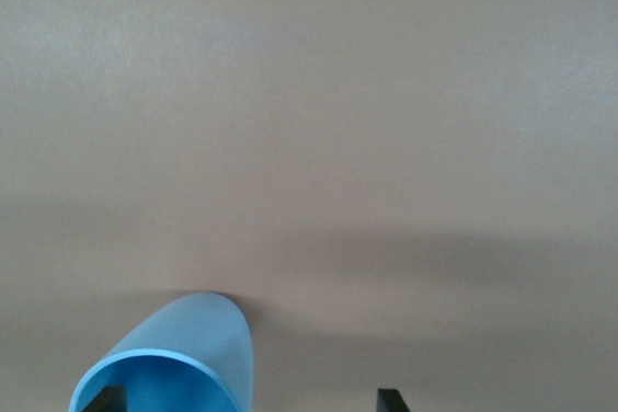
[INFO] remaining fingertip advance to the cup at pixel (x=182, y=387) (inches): 3.6
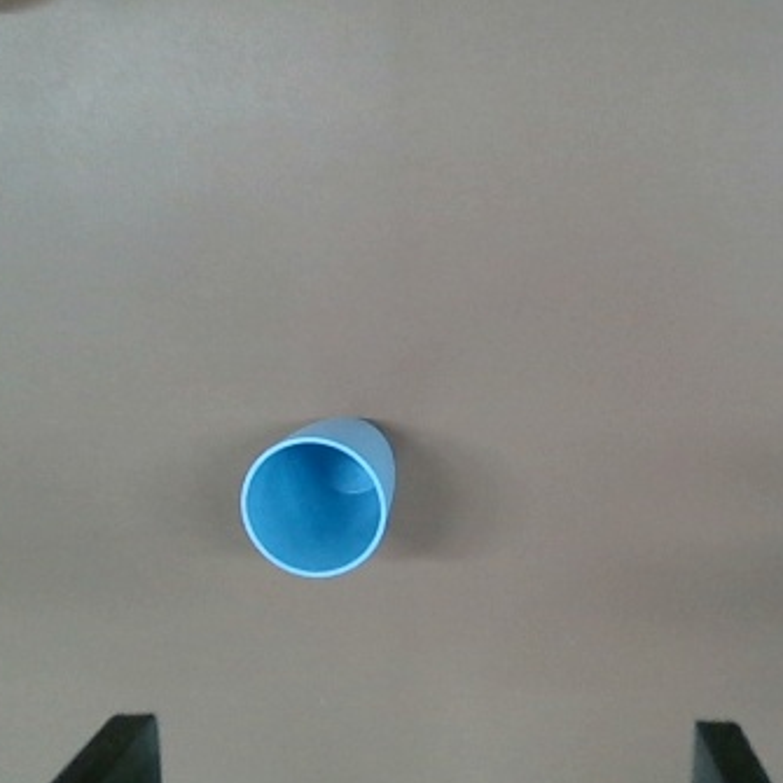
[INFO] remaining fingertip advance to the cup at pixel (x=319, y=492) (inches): 15.9
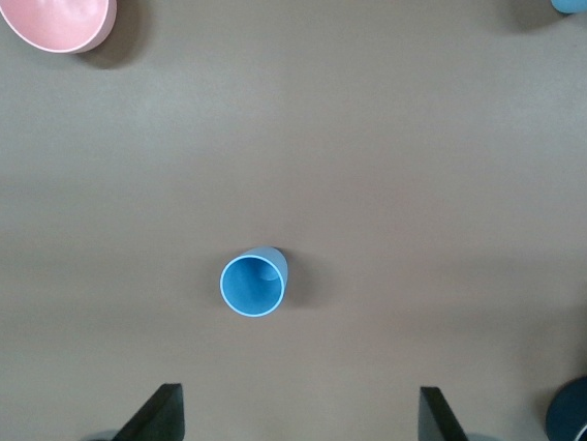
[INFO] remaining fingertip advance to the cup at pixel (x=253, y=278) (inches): 16.0
